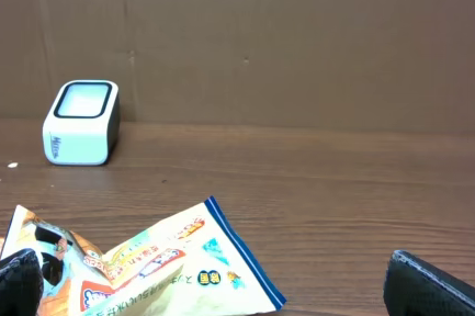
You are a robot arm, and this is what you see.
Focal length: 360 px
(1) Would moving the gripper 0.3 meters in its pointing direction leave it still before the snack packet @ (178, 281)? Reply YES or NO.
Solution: NO
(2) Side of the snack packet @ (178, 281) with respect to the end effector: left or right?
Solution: left
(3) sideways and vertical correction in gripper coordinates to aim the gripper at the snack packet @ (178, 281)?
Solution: left by 0.025 meters, down by 0.139 meters
